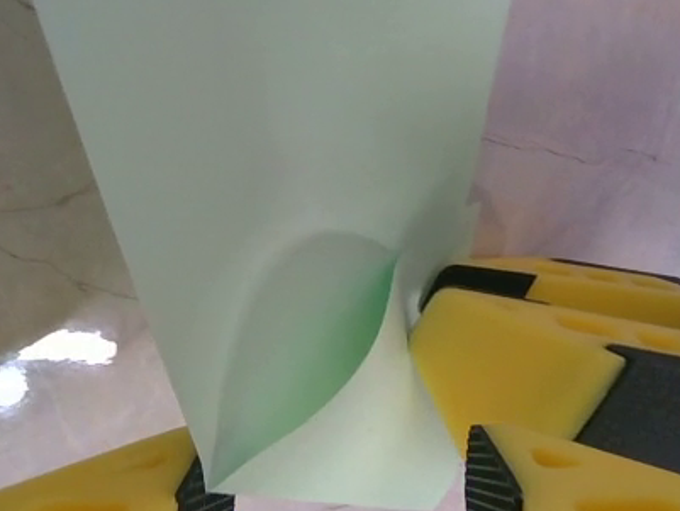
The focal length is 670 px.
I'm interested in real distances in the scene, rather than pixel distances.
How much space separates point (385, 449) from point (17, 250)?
0.304 ft

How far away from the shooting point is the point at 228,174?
106mm

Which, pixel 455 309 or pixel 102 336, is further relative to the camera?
pixel 455 309

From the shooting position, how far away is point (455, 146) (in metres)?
0.141

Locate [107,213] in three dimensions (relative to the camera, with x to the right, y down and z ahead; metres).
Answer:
(-0.034, -0.006, 0.096)

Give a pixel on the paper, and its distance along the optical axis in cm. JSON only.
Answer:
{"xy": [268, 50], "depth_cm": 10.1}

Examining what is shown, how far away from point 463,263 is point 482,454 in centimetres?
7.4

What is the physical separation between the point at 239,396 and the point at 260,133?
0.043 m

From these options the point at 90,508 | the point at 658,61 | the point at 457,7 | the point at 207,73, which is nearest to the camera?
the point at 90,508

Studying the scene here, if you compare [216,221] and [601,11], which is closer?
[216,221]

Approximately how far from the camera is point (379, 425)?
0.146 metres

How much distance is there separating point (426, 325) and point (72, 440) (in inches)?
2.60

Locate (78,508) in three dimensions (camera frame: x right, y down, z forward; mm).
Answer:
(-27, 26, 71)

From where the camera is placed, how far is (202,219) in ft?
0.347

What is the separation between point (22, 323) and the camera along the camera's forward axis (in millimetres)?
96

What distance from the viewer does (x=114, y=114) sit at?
90 millimetres

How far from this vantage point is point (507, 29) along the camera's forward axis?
136mm

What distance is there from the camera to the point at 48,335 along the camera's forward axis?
99 millimetres
